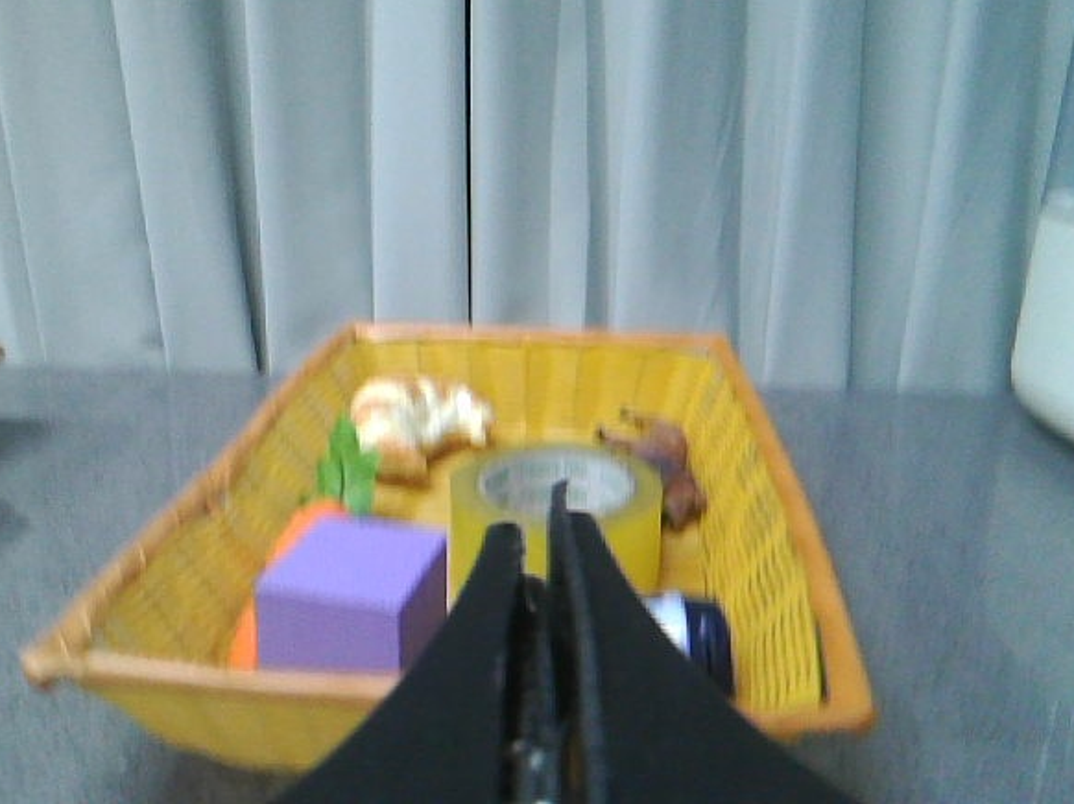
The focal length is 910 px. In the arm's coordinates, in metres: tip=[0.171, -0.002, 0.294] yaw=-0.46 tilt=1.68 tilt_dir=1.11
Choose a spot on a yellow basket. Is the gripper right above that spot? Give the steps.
Yellow basket: pixel (144, 638)
Spot straight below the gripper: below the picture
Error right in the picture ≈ -0.161 m
Error up in the picture ≈ 0.214 m
Picture right, in the arm's axes = (cos(yaw), sin(yaw)) = (cos(-0.46), sin(-0.46)) = (0.896, -0.444)
Picture up, in the arm's axes = (-sin(yaw), cos(yaw)) = (0.444, 0.896)
Move = error right × picture right + error up × picture up = -0.161 × (0.896, -0.444) + 0.214 × (0.444, 0.896) = (-0.049, 0.263) m
Goal = tip + move = (0.171, -0.002) + (-0.049, 0.263) = (0.122, 0.261) m
Length of the move = √((-0.049)² + 0.263²) = 0.268 m
Lined up (within 0.02 m)? 0.268 ≥ 0.02, so no
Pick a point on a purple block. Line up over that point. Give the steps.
Purple block: pixel (353, 600)
Spot straight below the gripper: below the picture
Error right in the picture ≈ -0.075 m
Error up in the picture ≈ 0.203 m
Picture right, in the arm's axes = (cos(yaw), sin(yaw)) = (cos(-0.46), sin(-0.46)) = (0.896, -0.444)
Picture up, in the arm's axes = (-sin(yaw), cos(yaw)) = (0.444, 0.896)
Move = error right × picture right + error up × picture up = -0.075 × (0.896, -0.444) + 0.203 × (0.444, 0.896) = (0.023, 0.215) m
Goal = tip + move = (0.171, -0.002) + (0.023, 0.215) = (0.194, 0.213) m
Length of the move = √(0.023² + 0.215²) = 0.216 m
Lined up already (within 0.02 m)? 0.216 ≥ 0.02, so no
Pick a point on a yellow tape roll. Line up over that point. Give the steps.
Yellow tape roll: pixel (504, 485)
Spot straight below the gripper: below the picture
Error right in the picture ≈ -0.025 m
Error up in the picture ≈ 0.358 m
Picture right, in the arm's axes = (cos(yaw), sin(yaw)) = (cos(-0.46), sin(-0.46)) = (0.896, -0.444)
Picture up, in the arm's axes = (-sin(yaw), cos(yaw)) = (0.444, 0.896)
Move = error right × picture right + error up × picture up = -0.025 × (0.896, -0.444) + 0.358 × (0.444, 0.896) = (0.137, 0.332) m
Goal = tip + move = (0.171, -0.002) + (0.137, 0.332) = (0.308, 0.330) m
Length of the move = √(0.137² + 0.332²) = 0.359 m
Lined up already (within 0.02 m)? 0.359 ≥ 0.02, so no
